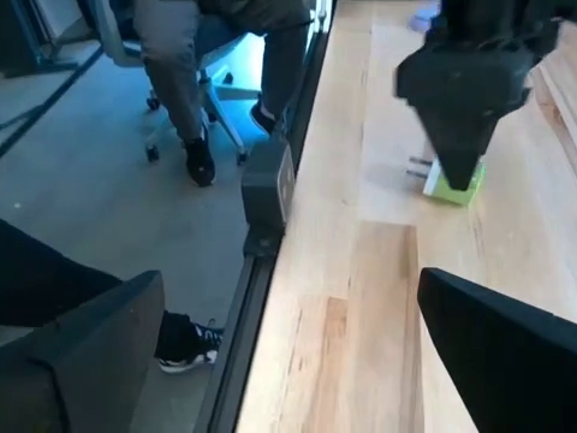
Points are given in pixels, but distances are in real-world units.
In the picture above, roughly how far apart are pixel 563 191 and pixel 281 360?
250 mm

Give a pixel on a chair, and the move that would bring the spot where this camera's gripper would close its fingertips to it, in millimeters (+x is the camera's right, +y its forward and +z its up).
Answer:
(216, 93), offset (-332, 1650, 583)

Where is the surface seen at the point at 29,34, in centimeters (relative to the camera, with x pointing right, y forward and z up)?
(-150.0, 213.1, 105.6)

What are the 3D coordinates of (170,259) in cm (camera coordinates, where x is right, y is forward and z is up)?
(-39.7, 127.9, -14.3)

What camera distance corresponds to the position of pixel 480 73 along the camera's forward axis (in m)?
0.179

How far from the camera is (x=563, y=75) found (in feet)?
1.367

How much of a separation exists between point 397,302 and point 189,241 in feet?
3.780

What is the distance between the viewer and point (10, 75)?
2179mm

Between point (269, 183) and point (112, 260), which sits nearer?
point (269, 183)

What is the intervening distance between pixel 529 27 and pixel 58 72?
2.551 meters

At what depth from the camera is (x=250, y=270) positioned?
0.883ft

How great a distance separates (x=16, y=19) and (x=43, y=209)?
1342 mm

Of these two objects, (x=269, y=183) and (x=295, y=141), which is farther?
(x=295, y=141)

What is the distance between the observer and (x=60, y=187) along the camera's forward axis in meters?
1.527

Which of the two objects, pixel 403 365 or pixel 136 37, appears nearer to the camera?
pixel 403 365

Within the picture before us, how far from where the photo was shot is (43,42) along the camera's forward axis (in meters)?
2.301

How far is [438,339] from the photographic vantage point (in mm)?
101

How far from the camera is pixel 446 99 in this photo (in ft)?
0.627
